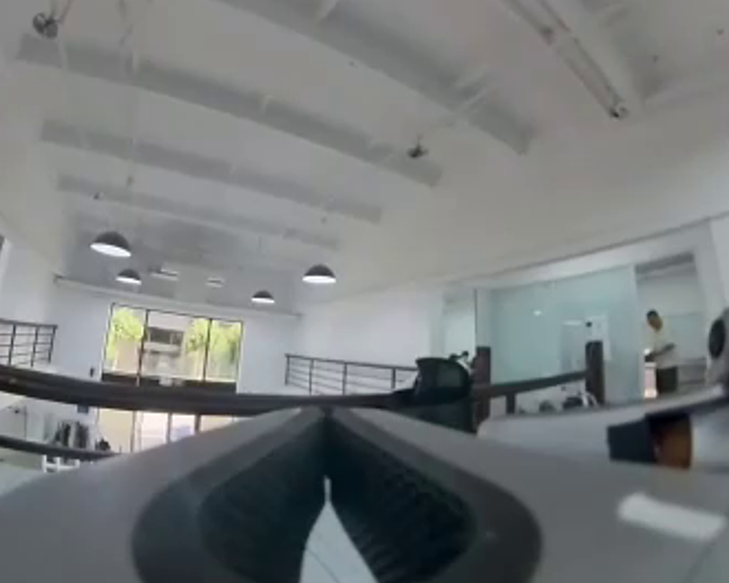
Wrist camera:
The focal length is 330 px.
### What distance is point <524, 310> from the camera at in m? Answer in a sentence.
I'd estimate 5.51 m.

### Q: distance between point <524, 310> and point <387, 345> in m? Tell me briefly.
About 2.38 m, straight-line.

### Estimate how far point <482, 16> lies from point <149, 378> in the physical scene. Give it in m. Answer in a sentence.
It comes to 6.51 m.

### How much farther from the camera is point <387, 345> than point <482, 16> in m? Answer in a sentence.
It's 3.39 m deeper.

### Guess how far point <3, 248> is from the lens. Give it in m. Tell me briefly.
Roughly 2.87 m.

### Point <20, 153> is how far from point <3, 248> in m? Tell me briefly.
Close to 1.31 m.

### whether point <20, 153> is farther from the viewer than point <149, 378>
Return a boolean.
false

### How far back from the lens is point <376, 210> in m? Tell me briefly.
Somewhere near 5.40 m.

